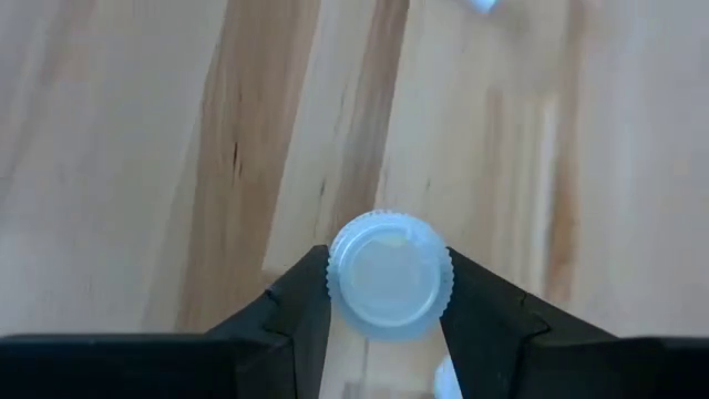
The real-world width of the white cap at column 390, row 269 is close to 3.1 centimeters.
